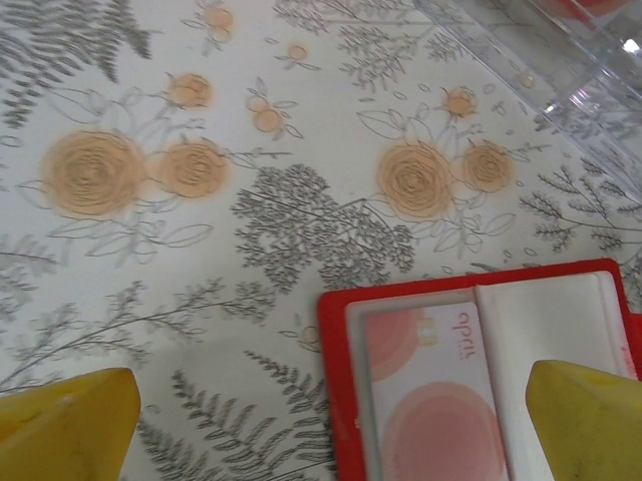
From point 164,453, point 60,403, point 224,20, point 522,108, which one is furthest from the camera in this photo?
point 522,108

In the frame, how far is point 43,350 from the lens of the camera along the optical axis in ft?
0.49

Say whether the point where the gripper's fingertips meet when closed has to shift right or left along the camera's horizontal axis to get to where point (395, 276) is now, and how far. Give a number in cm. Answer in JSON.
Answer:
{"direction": "right", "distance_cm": 3.1}

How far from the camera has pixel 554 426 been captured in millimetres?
84

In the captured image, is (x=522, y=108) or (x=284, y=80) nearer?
(x=284, y=80)

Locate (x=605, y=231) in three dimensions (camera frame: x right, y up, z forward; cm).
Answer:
(15.2, 0.5, 20.9)

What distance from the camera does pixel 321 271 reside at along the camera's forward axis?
6.92 inches

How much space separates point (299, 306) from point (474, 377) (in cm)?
8.7

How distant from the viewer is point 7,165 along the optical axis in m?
0.16

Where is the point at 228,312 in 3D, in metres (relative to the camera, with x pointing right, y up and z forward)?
(-0.040, -0.030, 0.164)

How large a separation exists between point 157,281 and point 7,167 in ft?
0.26

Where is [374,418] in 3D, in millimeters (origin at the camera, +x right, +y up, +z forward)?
(21, -75, 165)

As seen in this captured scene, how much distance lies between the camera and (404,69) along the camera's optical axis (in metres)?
0.21

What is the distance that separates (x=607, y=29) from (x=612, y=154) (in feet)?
0.22

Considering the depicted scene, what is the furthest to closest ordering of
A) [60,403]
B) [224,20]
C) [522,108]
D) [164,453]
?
1. [522,108]
2. [224,20]
3. [164,453]
4. [60,403]

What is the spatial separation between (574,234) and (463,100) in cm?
9.3

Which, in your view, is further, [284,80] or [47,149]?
[284,80]

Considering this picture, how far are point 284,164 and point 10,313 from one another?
0.412 ft

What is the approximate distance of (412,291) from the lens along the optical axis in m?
0.18

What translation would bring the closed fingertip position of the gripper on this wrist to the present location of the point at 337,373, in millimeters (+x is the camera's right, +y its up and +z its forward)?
(4, -21, 70)

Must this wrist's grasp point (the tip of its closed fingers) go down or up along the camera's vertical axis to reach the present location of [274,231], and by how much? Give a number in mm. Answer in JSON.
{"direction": "up", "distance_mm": 38}

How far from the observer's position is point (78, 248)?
0.523ft

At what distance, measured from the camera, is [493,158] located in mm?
207

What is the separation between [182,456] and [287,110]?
0.515 feet

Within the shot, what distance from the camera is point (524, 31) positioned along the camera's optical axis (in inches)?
8.89

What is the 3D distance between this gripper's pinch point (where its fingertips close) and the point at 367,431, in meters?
0.09

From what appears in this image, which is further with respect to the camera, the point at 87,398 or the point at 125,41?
the point at 125,41
